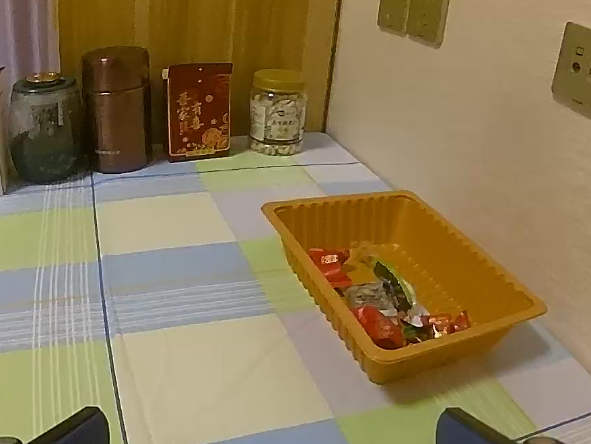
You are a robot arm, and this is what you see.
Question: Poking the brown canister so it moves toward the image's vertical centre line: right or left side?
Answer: Left

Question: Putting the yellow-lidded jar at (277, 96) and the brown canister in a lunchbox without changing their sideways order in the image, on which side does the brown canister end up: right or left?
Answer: Left

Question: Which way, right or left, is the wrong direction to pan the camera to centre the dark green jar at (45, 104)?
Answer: Right

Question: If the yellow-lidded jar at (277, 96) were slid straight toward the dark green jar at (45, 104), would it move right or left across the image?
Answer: Left

